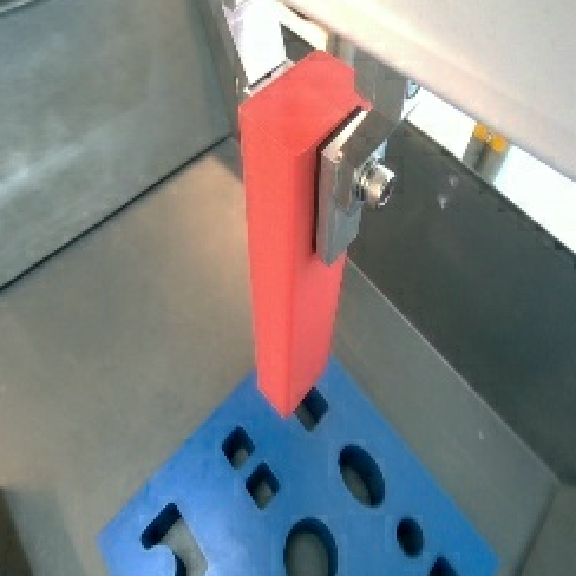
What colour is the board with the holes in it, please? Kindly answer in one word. Blue
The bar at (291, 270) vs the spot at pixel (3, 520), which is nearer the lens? The bar at (291, 270).
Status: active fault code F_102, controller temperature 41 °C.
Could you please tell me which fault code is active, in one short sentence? The active fault code is F_102.
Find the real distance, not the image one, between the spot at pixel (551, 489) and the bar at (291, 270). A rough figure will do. About 39 centimetres.
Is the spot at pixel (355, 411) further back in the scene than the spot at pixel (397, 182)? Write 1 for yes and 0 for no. 0
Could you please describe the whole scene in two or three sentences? Metal gripper jaws are holding a long red block upright above a blue board with holes of various shapes. The board lies on a grey surface with grey panels around it. A bright area can be seen beyond the panels at the upper right.
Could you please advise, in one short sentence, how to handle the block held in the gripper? Keep a firm, steady grip on the block and line it up with a matching hole before lowering it gently.
